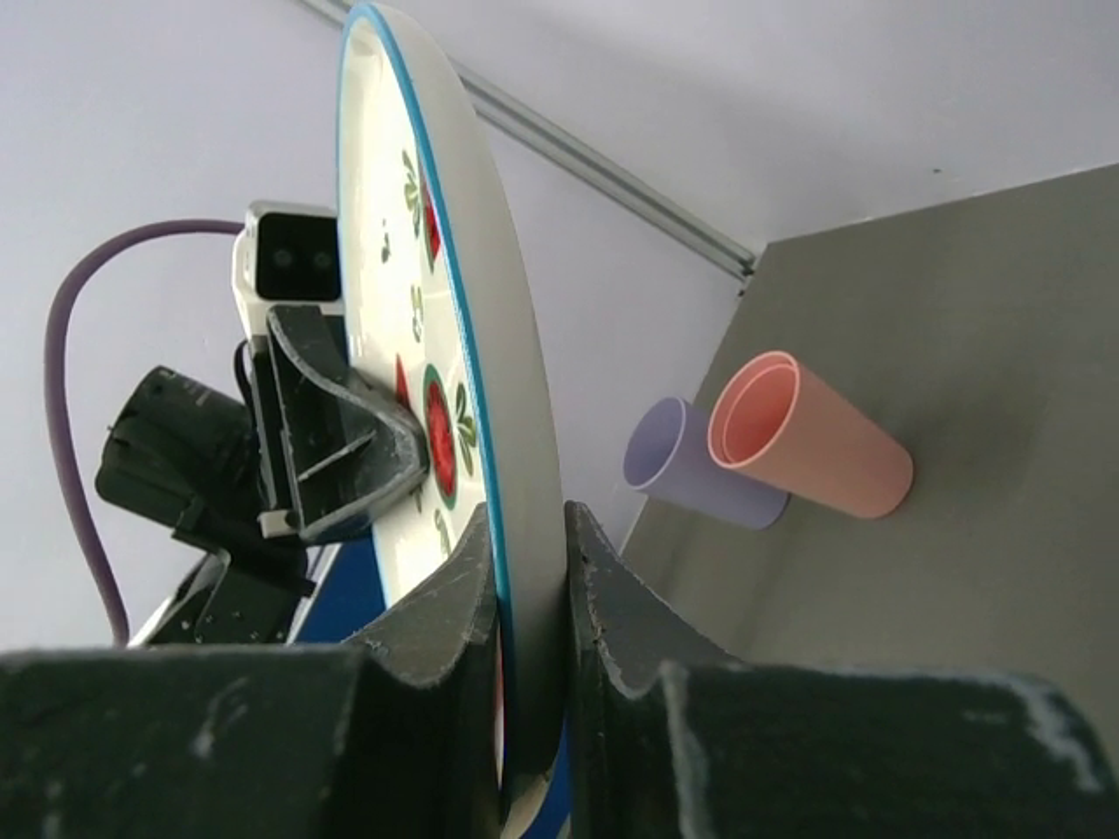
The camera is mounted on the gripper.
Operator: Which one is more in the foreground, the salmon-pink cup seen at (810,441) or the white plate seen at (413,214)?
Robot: The white plate.
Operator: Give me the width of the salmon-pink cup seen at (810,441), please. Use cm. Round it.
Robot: roughly 7 cm
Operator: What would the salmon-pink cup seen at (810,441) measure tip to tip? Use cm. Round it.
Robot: Estimated 14 cm.
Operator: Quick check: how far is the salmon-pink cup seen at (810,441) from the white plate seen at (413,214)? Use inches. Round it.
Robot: approx 13 in
